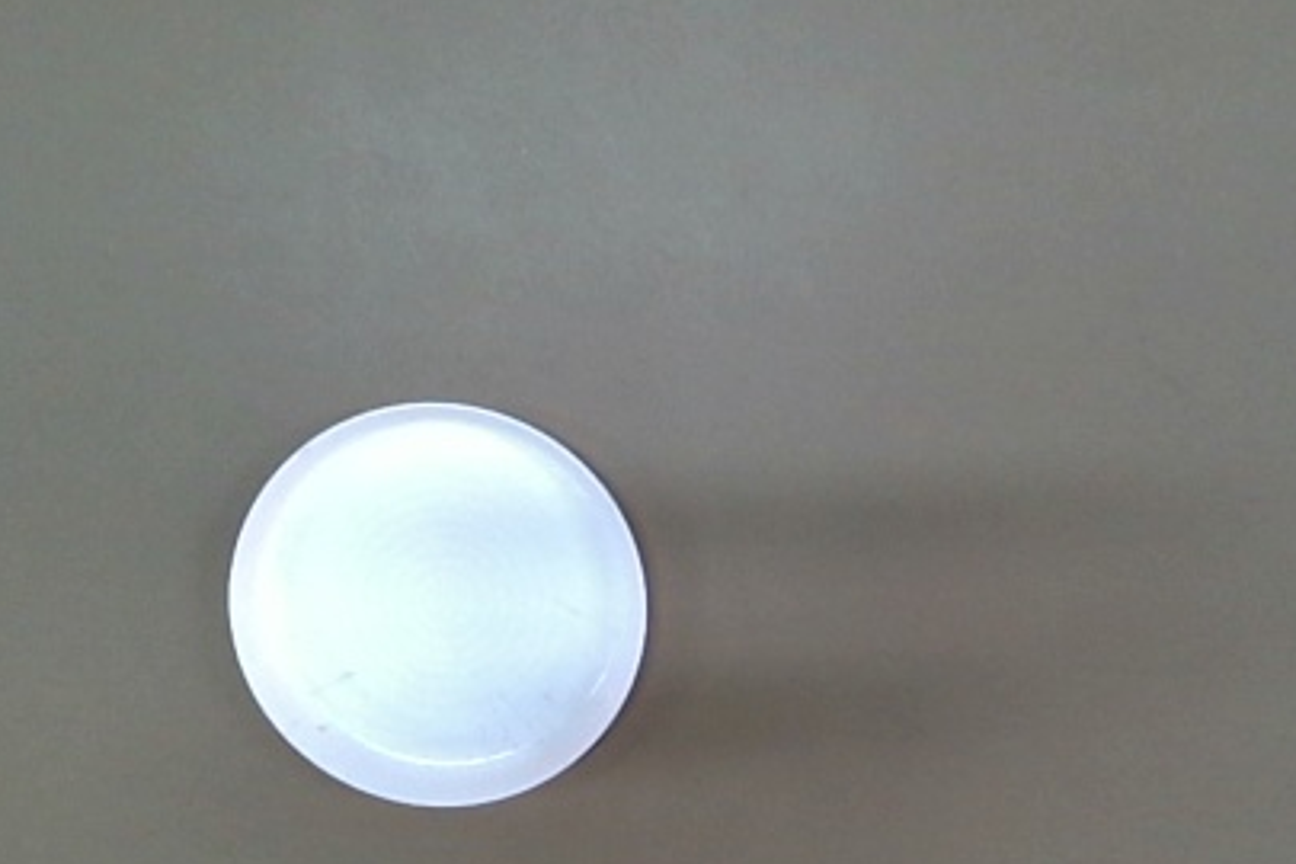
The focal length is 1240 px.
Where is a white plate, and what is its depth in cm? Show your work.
Position in the image: (433, 603)
Edge pixels: (228, 606), (648, 606)
Span in pixels = 648 − 228 = 420 px
Real span ≈ 18.6 cm
Distance from the camera = focal length × real span ÷ span in pixels = 1240 × 18.6 ÷ 420 = 54.9 cm
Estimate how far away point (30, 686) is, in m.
0.567
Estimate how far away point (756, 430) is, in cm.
55.8
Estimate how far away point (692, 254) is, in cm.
54.4
